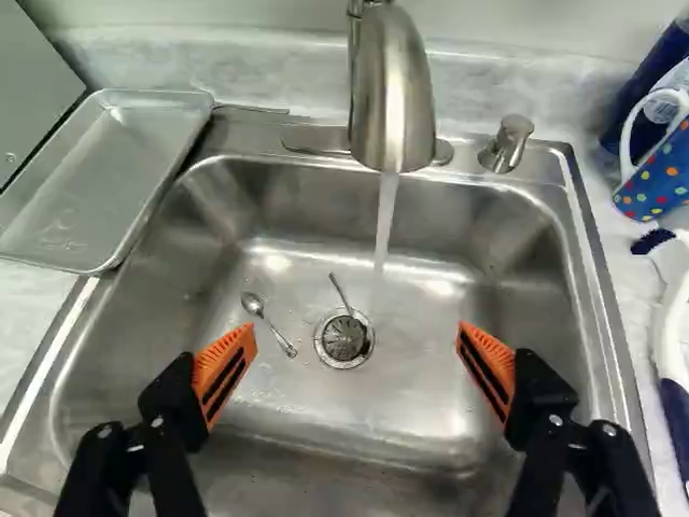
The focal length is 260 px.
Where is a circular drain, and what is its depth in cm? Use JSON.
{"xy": [342, 338], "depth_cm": 48.4}
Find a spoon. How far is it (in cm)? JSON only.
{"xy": [252, 304], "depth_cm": 49.0}
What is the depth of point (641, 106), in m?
0.272
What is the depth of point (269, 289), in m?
0.508
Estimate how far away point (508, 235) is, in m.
0.383
